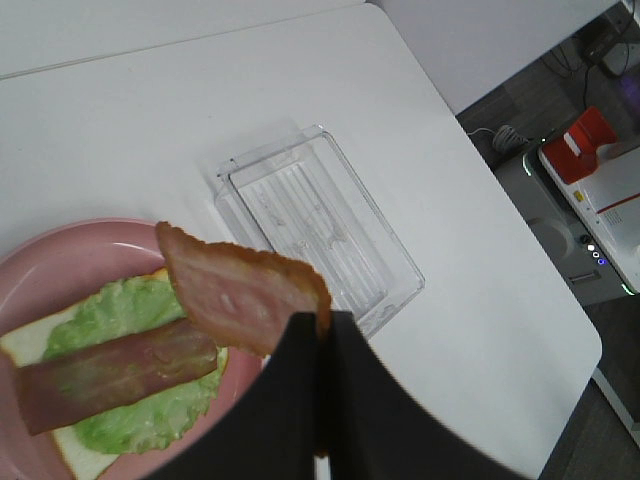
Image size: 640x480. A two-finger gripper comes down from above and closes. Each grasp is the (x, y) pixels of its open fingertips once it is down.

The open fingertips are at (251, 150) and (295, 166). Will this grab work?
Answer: No

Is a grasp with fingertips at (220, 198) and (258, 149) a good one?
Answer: No

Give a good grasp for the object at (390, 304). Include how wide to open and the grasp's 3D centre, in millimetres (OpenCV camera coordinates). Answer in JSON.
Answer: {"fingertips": [[269, 130], [298, 178]], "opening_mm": 57, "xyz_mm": [-34, -64, 497]}

